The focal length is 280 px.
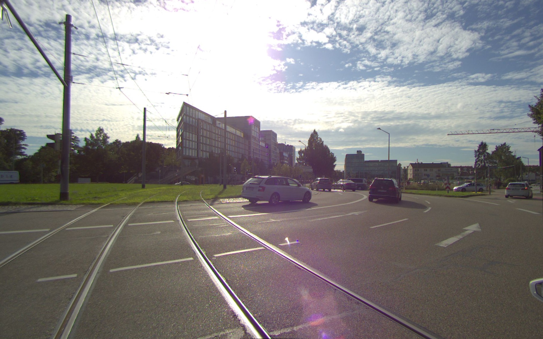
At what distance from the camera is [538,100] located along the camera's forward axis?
2133 cm

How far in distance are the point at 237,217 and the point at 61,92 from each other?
35.7 feet

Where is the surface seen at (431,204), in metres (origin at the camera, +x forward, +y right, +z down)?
(15.46, 8.80, 1.73)

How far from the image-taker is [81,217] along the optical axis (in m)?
8.78

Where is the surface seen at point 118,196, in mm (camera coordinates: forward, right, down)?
(15717, -8752, 1337)

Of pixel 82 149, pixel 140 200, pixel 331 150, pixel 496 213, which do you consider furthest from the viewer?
pixel 331 150

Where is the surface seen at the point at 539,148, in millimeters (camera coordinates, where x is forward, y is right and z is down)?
(69107, 65951, -5485)

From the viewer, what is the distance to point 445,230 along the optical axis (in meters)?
7.74

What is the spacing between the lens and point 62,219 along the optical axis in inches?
335

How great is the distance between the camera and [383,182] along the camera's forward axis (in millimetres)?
16662

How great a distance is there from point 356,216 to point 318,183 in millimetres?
22961

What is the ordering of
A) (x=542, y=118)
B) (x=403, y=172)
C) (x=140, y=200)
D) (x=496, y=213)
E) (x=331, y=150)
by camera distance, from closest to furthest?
(x=496, y=213) < (x=140, y=200) < (x=542, y=118) < (x=403, y=172) < (x=331, y=150)

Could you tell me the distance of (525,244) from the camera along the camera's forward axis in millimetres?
6231

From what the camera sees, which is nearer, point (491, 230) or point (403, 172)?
point (491, 230)

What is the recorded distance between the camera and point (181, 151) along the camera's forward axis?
159ft

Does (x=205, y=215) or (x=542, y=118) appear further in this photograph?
(x=542, y=118)

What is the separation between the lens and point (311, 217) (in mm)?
9841

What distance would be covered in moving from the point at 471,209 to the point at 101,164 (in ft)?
234

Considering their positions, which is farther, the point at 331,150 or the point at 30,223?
the point at 331,150

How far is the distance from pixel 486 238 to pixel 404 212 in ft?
15.1

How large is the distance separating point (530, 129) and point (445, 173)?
9450 mm

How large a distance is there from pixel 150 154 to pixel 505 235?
74.3 m

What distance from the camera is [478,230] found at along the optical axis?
7799 millimetres
